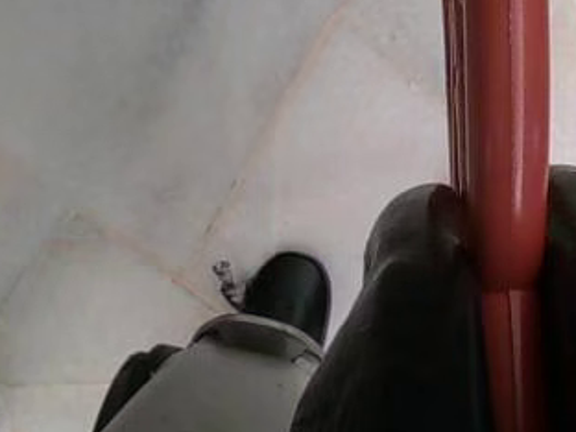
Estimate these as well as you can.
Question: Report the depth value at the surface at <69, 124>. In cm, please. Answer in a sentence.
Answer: The z-distance from the camera to the surface at <69, 124> is 66.2 centimeters.

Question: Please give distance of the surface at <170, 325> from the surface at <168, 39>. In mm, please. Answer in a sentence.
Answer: A straight line from the surface at <170, 325> to the surface at <168, 39> would be 240 millimeters long.

